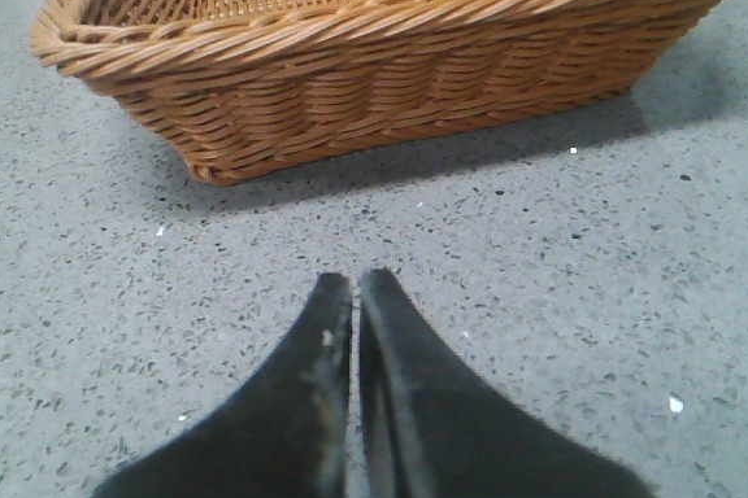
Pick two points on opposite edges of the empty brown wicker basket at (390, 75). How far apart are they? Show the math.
Real span ~ 20.7 cm
Edge pixels: (31, 33), (685, 33)
Span in the image = 685 - 31 = 654 px
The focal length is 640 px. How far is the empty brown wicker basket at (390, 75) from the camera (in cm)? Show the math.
Depth = focal length * real span / span in the image = 640 * 20.7 / 654 = 20.3 cm
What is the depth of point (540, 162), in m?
0.225
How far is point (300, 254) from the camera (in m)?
0.199
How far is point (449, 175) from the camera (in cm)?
22.4
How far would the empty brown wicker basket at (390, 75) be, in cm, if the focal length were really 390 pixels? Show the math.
Depth = focal length * real span / span in the image = 390 * 20.7 / 654 = 12.3 cm
